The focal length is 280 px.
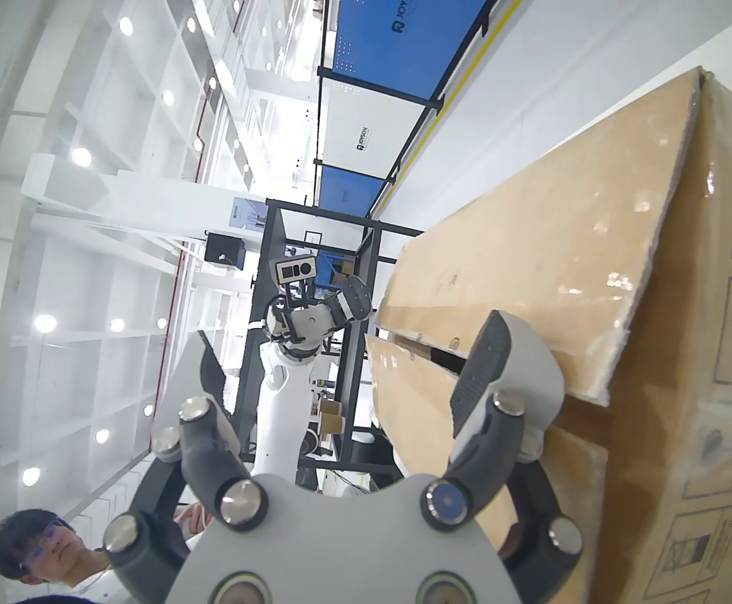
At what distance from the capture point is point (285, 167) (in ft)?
16.325

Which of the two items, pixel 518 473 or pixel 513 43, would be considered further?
pixel 513 43

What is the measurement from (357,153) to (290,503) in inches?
113.92

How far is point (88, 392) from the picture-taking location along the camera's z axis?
316.7 centimetres

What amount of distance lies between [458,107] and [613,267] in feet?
7.038

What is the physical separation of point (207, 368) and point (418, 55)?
229.3 cm

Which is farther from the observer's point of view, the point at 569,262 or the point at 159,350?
the point at 159,350

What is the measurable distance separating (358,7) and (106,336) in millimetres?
4301

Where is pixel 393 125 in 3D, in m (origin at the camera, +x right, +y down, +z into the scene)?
(0.252, -1.451, 2.203)

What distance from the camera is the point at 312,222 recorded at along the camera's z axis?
3.454m

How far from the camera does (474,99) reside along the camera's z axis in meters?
1.548

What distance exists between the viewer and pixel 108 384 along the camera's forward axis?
11.350 feet

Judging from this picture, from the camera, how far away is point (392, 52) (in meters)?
1.679

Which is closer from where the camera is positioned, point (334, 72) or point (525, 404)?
point (525, 404)

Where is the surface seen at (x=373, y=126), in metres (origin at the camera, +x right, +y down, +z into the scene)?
(0.088, -1.471, 2.241)

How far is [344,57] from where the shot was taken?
177.0cm

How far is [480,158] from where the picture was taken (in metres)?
1.425
